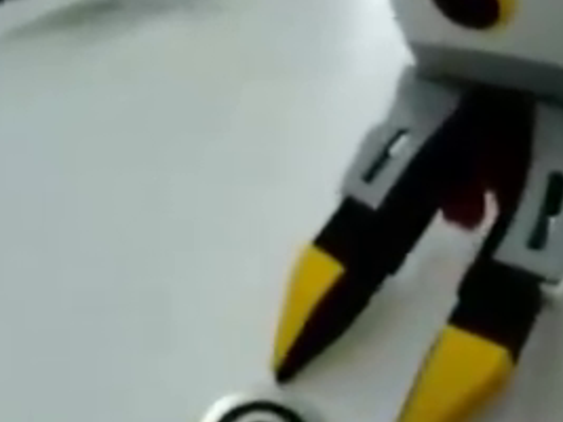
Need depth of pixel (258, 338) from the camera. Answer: Roughly 17.6 cm from the viewpoint.
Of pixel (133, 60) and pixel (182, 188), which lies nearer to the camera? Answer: Pixel (182, 188).
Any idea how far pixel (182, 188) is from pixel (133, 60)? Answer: Around 25.5 cm, point to point.
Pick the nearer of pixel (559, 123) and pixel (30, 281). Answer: The nearer one is pixel (559, 123).
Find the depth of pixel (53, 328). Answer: The camera is 17.3 cm from pixel (53, 328).
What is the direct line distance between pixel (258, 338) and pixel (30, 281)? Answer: About 11.6 cm.
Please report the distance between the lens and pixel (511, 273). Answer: Maybe 11.5 cm.
